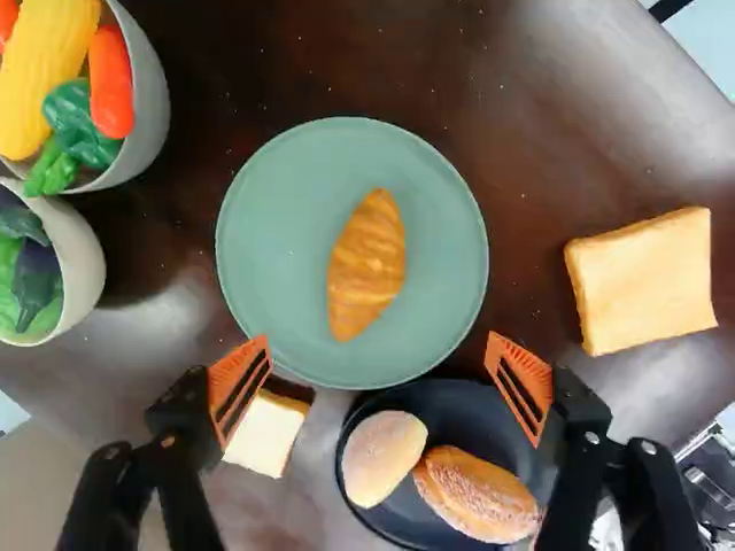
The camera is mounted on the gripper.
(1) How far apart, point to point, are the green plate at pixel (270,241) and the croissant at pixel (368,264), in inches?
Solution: roughly 4.0 in
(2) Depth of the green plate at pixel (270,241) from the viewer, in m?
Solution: roughly 0.260 m
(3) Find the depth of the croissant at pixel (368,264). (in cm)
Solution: roughly 23.1 cm
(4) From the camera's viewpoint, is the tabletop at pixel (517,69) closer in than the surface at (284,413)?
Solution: yes
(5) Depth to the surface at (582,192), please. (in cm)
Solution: roughly 23.8 cm
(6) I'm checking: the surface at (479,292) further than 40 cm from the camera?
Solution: no
